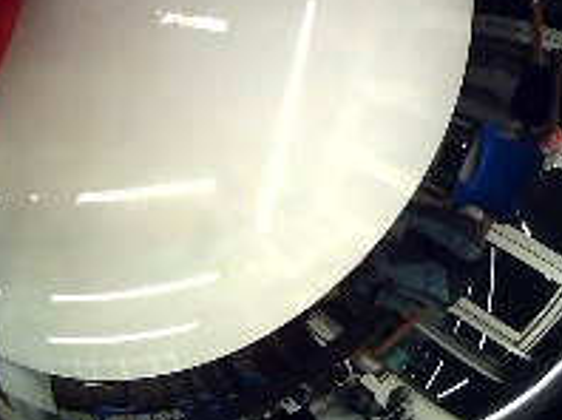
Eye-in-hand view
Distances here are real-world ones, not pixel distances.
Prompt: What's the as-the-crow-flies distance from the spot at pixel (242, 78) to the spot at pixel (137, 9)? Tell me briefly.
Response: Around 5.0 centimeters, point to point.

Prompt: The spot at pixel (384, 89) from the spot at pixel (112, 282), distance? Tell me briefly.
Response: It's about 22.3 centimeters.

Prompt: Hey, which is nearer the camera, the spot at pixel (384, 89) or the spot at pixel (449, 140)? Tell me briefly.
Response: The spot at pixel (384, 89) is closer.

